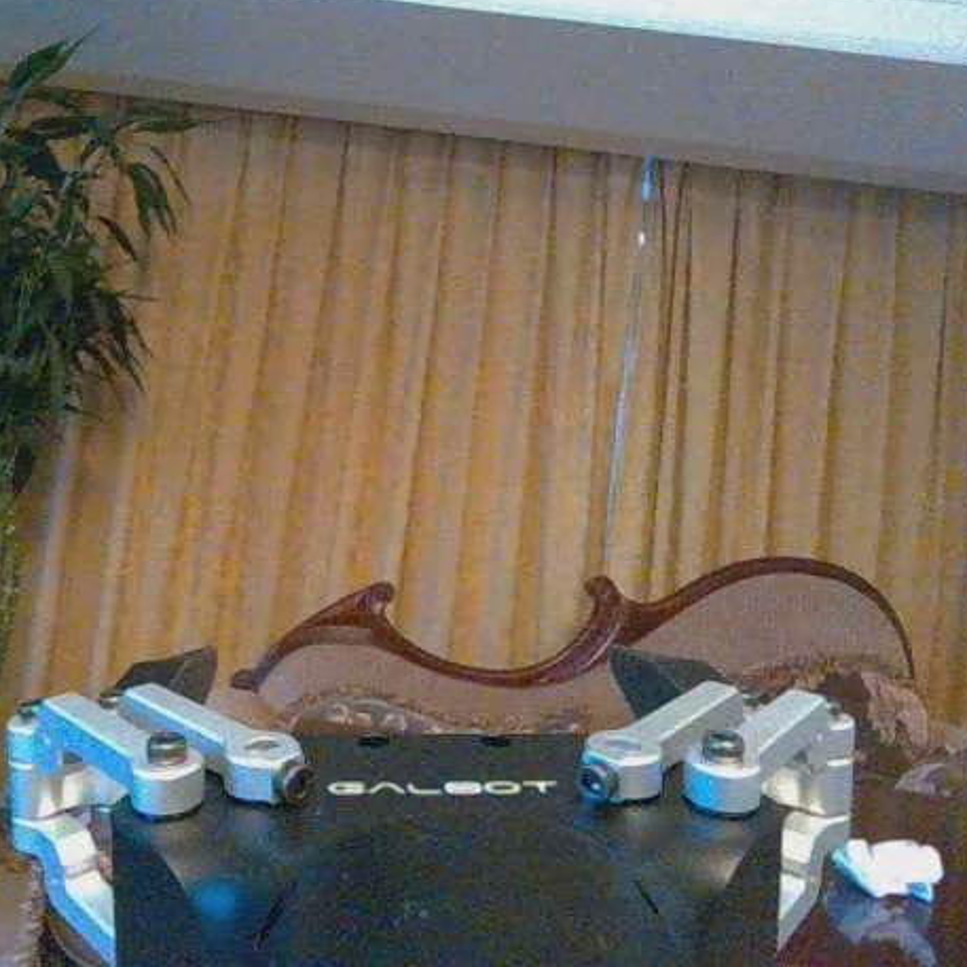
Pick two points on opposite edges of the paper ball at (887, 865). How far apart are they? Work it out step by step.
Real size ≈ 4.0 cm
Edges: (885, 899), (889, 840)
Apparent size = √((889 − 885)² + (899 − 840)²) = 59 px
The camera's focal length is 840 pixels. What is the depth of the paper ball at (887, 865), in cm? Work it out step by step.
Depth = focal length × real size ÷ apparent size = 840 × 4.0 ÷ 59 = 56.9 cm
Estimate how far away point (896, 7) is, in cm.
191.8
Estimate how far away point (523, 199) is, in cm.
268.8
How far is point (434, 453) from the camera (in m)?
2.622
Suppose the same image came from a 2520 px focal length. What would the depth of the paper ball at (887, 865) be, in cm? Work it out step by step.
Depth = focal length × real size ÷ apparent size = 2520 × 4.0 ÷ 59 = 170.8 cm
